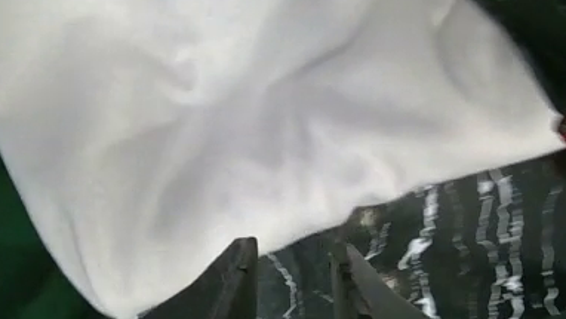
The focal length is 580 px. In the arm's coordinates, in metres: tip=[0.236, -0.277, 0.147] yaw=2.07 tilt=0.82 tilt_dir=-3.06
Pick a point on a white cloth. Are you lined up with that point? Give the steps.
White cloth: at (228, 45)
Spot straight below the gripper: (207, 206)
Gap right in the image ≈ 0.010 m
Gap up in the image ≈ 0.063 m
Image right, in the arm's axes = (cos(yaw), sin(yaw)) = (cos(2.07), sin(2.07)) = (-0.479, 0.878)
Image up, in the arm's axes = (-sin(yaw), cos(yaw)) = (-0.878, -0.479)
Move = gap right × image right + gap up × image up = 0.010 × (-0.479, 0.878) + 0.063 × (-0.878, -0.479) = (-0.060, -0.021) m
Target = tip + move = (0.236, -0.277) + (-0.060, -0.021) = (0.176, -0.298) m
Distance to move = √((-0.060)² + (-0.021)²) = 0.064 m
Lined up (within 0.02 m)? 0.064 ≥ 0.02, so no
